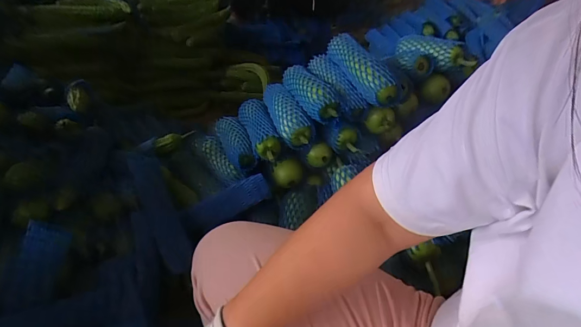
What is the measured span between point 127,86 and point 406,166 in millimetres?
1079

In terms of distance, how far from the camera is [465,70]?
2.393 ft

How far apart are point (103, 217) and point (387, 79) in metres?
0.558

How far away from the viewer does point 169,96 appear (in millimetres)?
1177

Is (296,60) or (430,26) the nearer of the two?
(430,26)

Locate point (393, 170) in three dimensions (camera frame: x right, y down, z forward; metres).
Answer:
(0.089, 0.006, 0.293)

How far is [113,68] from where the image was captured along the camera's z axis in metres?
1.082

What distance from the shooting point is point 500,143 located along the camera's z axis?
214 mm

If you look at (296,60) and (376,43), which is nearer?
(376,43)

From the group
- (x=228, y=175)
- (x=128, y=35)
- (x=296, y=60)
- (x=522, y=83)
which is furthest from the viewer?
(x=296, y=60)

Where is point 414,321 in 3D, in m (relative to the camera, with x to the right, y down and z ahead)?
(0.138, 0.176, 0.376)

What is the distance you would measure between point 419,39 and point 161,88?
0.836 metres

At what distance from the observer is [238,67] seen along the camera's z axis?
1.268 meters

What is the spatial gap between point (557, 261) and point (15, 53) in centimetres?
125.4

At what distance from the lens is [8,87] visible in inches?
28.13

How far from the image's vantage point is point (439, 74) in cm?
72.6

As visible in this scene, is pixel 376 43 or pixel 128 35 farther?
pixel 376 43

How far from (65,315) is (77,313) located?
0.58 inches

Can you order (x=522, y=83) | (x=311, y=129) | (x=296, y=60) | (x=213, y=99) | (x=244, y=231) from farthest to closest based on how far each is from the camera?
1. (x=296, y=60)
2. (x=213, y=99)
3. (x=311, y=129)
4. (x=244, y=231)
5. (x=522, y=83)

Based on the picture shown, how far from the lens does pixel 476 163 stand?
0.748ft

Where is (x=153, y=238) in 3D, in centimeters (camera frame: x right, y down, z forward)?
(-23.9, 13.1, 58.8)

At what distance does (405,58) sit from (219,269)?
0.574 m

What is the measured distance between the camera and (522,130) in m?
0.203
